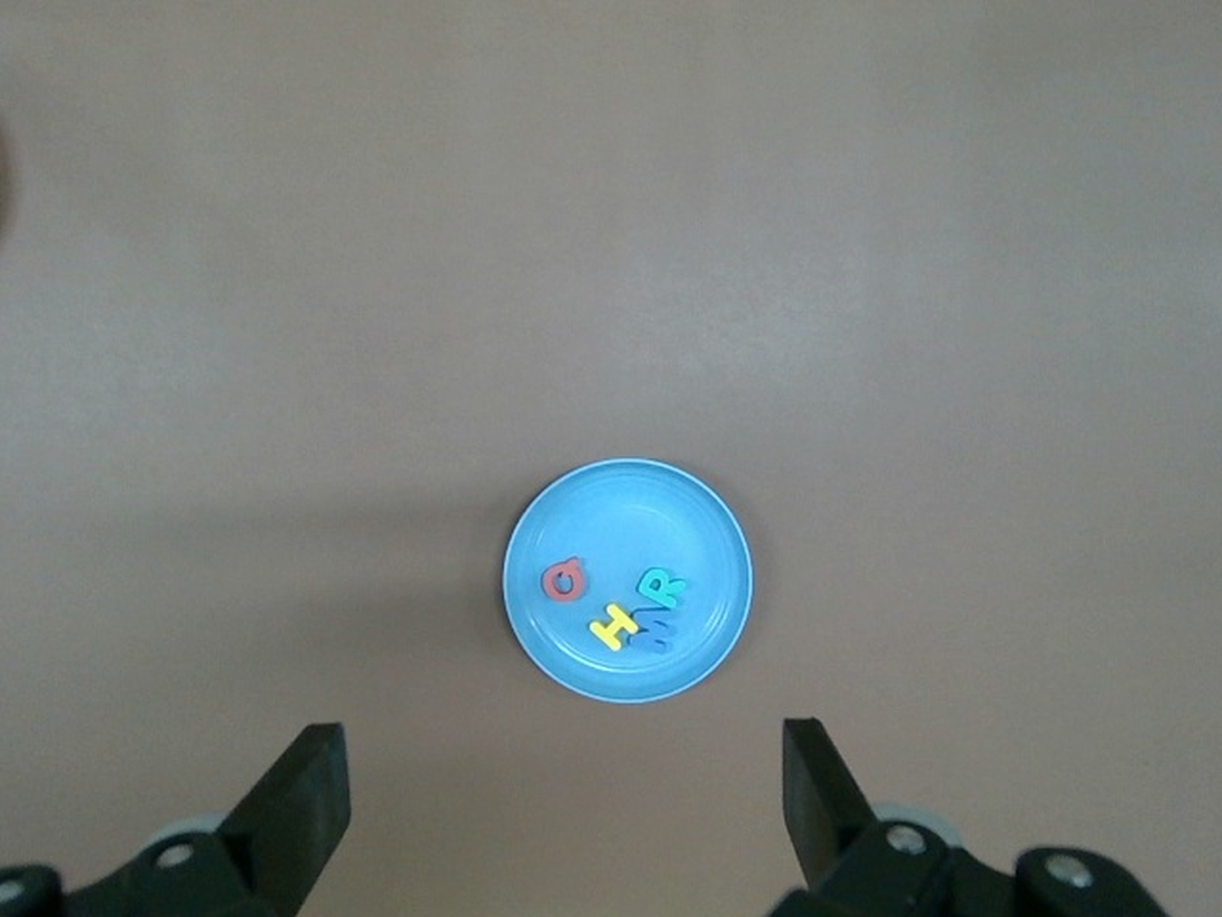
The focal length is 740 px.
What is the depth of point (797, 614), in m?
0.610
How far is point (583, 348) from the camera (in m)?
0.593
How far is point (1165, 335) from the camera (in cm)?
58.6
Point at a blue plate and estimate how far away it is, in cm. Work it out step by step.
Position in the image: (625, 558)
Opposite edges: (505, 580), (751, 580)
Size in pixels = 751 − 505 = 246 px
Actual size ≈ 19.6 cm
Depth = focal length × actual size ÷ size in pixels = 740 × 19.6 ÷ 246 = 59.0 cm
